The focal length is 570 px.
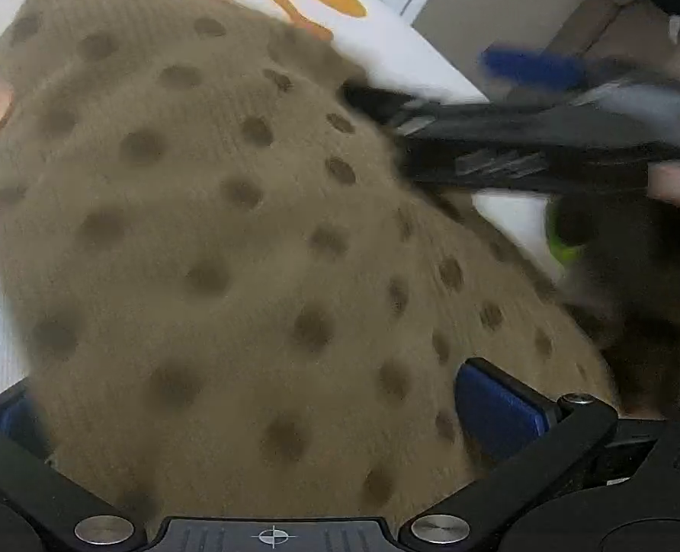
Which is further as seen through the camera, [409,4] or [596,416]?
[409,4]

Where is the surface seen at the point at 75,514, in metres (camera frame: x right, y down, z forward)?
(-0.033, 0.031, 0.064)

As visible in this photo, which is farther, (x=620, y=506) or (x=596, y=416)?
(x=596, y=416)

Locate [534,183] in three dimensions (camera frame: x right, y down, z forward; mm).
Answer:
(61, -28, 170)

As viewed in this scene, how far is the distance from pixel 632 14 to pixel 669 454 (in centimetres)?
115.9

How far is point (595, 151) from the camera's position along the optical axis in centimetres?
15.8

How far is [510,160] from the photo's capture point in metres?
0.17

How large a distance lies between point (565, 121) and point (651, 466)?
118 mm

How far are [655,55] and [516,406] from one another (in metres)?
1.12

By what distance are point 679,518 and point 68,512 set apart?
79 millimetres

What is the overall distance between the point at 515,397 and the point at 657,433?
3.4cm

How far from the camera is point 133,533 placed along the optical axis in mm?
62

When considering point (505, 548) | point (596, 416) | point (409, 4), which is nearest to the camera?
point (505, 548)

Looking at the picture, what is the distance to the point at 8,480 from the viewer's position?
68 millimetres

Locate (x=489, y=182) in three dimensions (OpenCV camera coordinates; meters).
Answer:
(0.047, -0.028, 0.174)

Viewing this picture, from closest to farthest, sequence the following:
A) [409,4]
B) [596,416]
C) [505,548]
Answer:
1. [505,548]
2. [596,416]
3. [409,4]

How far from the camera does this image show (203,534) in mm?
62

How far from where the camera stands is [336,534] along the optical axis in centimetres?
6.4

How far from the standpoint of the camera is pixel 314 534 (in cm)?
6.4

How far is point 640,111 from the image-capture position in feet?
0.52

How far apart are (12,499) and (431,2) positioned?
70.2 cm

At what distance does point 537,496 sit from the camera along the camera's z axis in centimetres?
7.3
